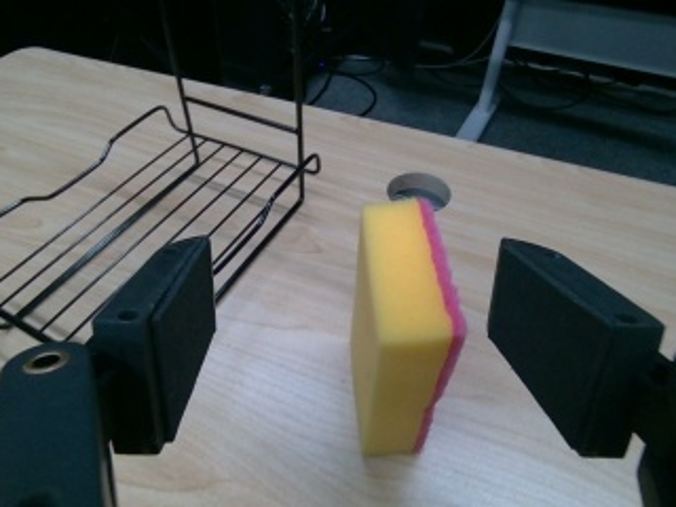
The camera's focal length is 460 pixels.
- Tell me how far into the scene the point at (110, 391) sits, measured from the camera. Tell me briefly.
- Approximately 2.6 inches.
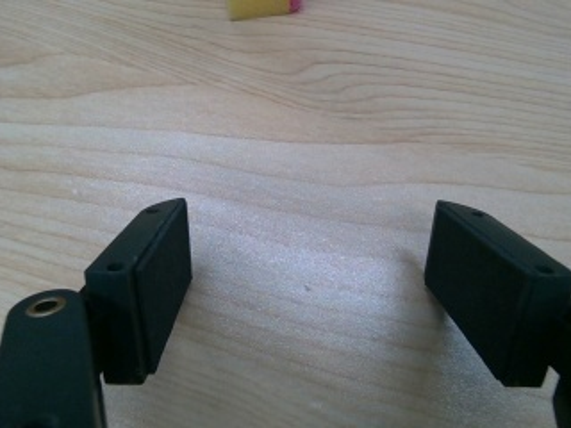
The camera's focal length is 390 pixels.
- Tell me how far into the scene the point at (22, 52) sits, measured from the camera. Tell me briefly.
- Approximately 5.8 inches.
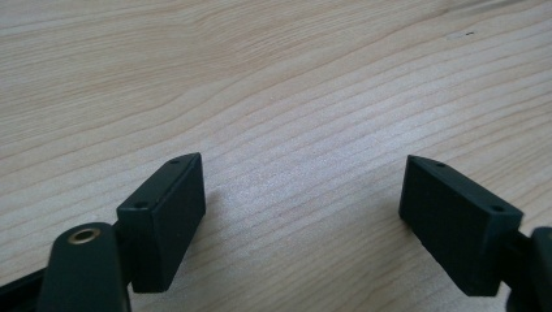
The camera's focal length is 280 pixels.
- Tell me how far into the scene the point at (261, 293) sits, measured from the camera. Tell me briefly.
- Approximately 3.9 inches.
